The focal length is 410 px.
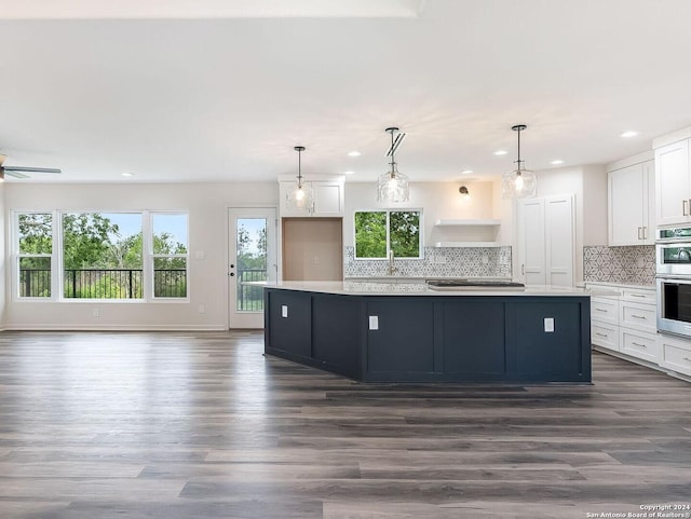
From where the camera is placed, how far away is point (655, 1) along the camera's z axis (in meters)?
2.03

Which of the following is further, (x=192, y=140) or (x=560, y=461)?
(x=192, y=140)

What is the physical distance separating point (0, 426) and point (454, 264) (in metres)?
5.79

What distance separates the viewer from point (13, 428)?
282cm

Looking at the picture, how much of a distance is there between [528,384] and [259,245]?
15.2 ft

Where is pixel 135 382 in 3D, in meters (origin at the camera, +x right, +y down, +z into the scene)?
(-2.00, 1.17, 3.90)

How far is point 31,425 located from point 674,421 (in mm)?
4560

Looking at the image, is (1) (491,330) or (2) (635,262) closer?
(1) (491,330)

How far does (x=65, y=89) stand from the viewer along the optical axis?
3.04 m

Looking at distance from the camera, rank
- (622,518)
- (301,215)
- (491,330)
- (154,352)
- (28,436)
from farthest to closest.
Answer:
(301,215) → (154,352) → (491,330) → (28,436) → (622,518)

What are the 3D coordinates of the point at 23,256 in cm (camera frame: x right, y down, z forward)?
(-542, -5, 688)

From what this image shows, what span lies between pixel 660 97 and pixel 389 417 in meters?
3.29

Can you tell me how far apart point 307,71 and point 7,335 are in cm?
662

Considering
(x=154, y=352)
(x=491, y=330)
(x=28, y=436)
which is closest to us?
(x=28, y=436)

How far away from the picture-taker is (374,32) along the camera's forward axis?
232 centimetres

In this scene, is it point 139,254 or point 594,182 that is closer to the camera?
point 594,182

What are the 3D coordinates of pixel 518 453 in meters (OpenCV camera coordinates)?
(1.02, 1.15, 2.41)

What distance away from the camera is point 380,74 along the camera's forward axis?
2.83 m

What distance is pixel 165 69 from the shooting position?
2.73 meters

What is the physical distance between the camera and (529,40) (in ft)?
7.77

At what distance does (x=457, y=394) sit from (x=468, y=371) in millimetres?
370

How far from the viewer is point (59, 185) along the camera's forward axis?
682cm

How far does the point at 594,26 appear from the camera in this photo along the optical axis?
2221 mm
